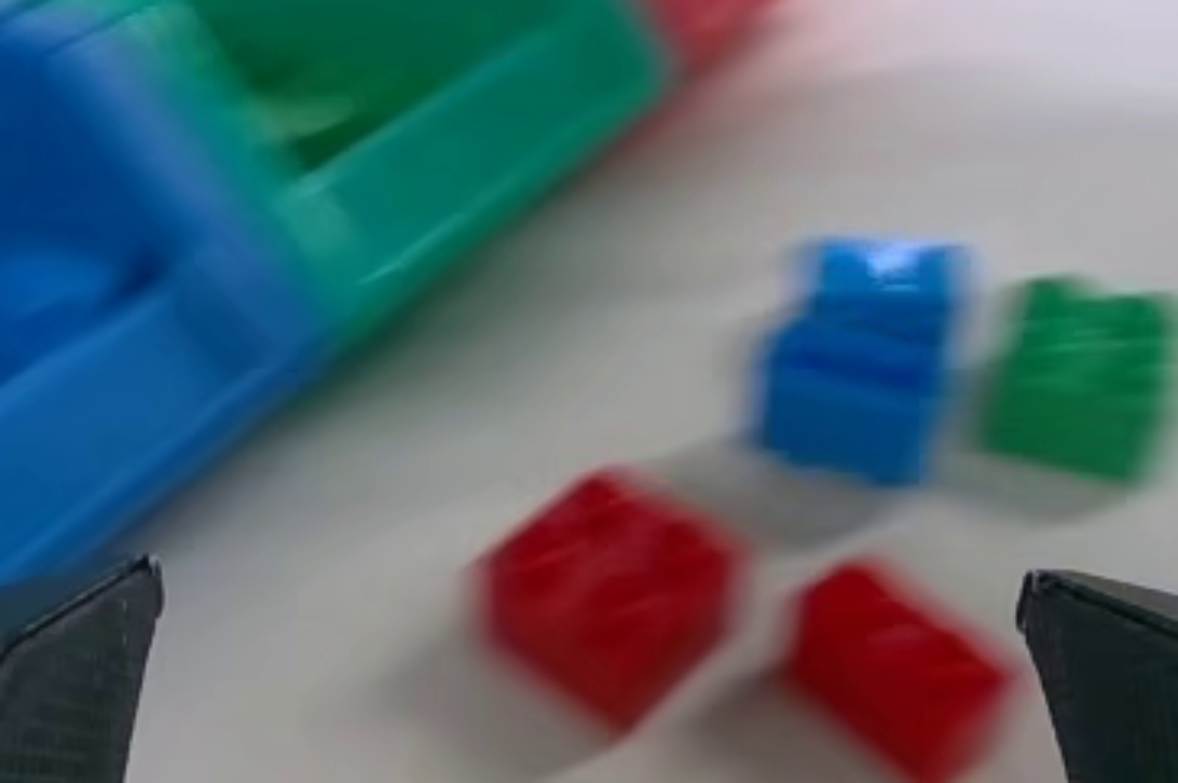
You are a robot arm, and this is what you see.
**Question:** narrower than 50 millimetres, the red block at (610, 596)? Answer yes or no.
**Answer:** Yes

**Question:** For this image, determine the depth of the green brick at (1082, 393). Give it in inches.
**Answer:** About 9.3 inches

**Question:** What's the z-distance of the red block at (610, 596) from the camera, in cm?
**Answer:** About 20.8 centimetres

